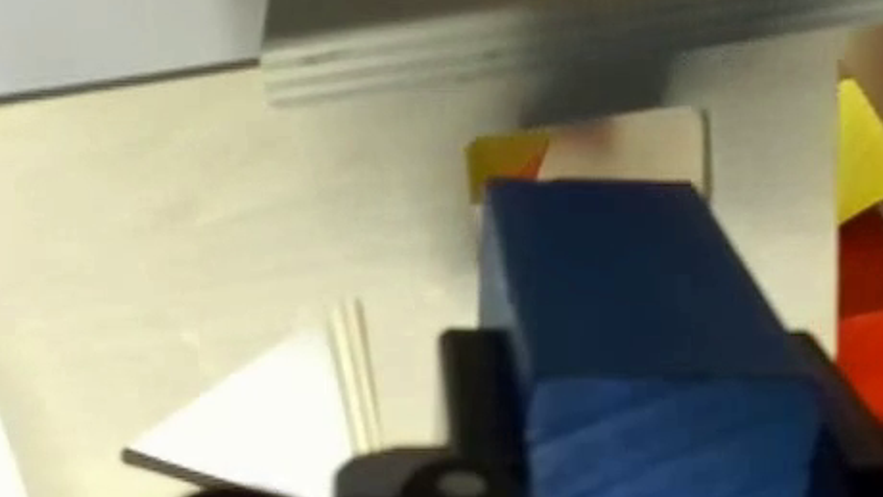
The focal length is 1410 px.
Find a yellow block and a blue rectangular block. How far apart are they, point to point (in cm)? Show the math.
Yellow block: at (878, 169), depth ≈ 29.7 cm
Blue rectangular block: at (672, 419), depth ≈ 14.0 cm
Offset across the image ≈ 8.5 cm
Depth offset = 29.7 − 14.0 = 15.7 cm
Straight-line distance = √(offset across the image² + depth offset²) = √(8.5² + 15.7²) = 17.9 cm
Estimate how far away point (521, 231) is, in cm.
17.6
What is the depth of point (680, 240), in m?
0.17
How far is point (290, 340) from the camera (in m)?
0.22
